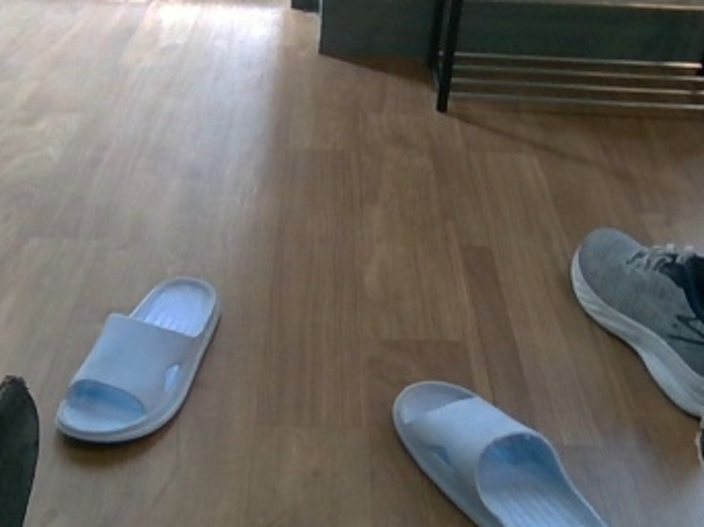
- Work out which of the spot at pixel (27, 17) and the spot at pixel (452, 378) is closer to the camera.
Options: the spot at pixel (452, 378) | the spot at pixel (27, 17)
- the spot at pixel (452, 378)
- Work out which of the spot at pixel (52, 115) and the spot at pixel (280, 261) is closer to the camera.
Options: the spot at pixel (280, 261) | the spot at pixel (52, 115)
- the spot at pixel (280, 261)
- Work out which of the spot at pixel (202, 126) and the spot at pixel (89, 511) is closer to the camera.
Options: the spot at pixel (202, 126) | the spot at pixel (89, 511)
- the spot at pixel (89, 511)
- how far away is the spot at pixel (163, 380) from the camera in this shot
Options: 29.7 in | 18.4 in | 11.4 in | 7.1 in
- 29.7 in
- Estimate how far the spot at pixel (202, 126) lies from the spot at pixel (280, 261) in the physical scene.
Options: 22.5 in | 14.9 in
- 14.9 in
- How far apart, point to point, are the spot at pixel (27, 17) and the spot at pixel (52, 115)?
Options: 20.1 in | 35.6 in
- 20.1 in
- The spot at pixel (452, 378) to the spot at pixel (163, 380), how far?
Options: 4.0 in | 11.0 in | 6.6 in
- 11.0 in
